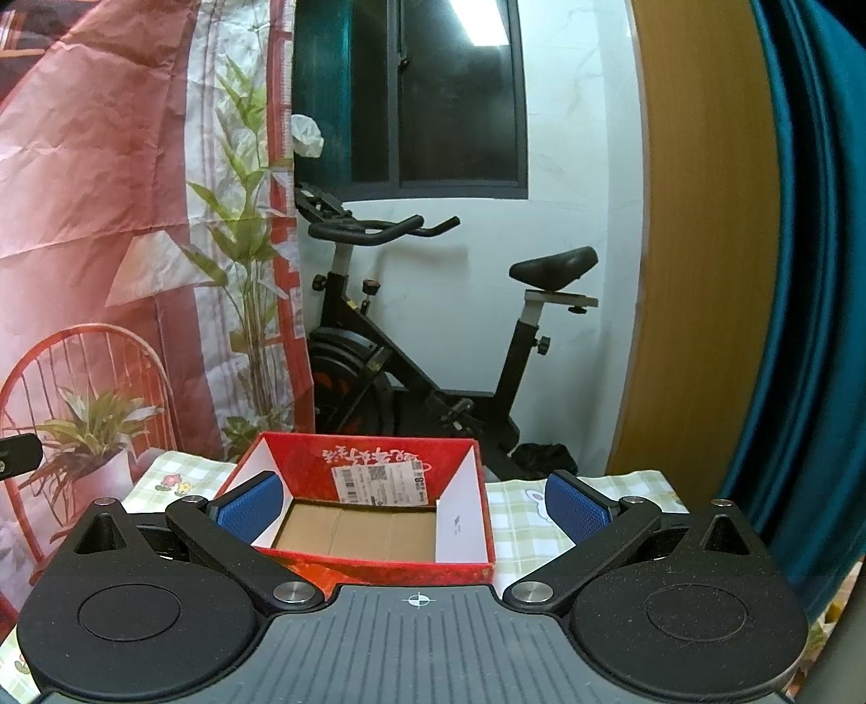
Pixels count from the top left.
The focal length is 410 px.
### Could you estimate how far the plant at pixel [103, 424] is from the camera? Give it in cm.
57 cm

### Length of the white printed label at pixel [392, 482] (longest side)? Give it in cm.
13 cm

